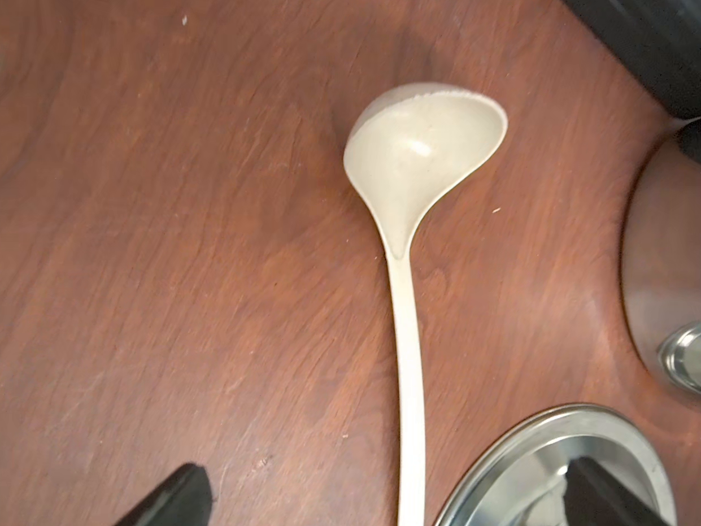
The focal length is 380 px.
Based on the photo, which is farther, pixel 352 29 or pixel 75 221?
pixel 352 29

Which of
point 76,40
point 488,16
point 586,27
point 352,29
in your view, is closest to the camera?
point 76,40

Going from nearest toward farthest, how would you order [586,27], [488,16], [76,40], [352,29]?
1. [76,40]
2. [352,29]
3. [488,16]
4. [586,27]

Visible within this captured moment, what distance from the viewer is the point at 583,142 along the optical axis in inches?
10.61

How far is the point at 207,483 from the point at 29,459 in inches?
5.43

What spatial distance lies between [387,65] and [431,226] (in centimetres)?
9.4

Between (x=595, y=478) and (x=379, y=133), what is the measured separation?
0.477 feet

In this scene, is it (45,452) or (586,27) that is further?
(586,27)

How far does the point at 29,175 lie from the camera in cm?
18.0

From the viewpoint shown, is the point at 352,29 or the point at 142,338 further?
the point at 352,29

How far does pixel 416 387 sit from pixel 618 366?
0.612 ft

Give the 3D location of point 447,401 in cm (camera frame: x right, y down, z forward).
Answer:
(6.4, 8.4, 24.2)

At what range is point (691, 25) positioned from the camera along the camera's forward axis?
224 millimetres

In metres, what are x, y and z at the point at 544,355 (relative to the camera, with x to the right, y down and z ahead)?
(0.141, 0.063, 0.264)

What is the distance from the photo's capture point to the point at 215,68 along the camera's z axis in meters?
0.20

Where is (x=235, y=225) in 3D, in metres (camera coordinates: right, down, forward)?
(-0.058, -0.018, 0.204)

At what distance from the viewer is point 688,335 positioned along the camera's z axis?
23.6 cm

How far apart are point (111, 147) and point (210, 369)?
0.11 metres

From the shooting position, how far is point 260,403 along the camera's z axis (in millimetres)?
211

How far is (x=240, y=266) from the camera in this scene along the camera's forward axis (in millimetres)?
205

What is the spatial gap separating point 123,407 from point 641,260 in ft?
1.10

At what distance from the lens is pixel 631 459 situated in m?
0.28

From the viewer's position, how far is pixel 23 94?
0.18 meters
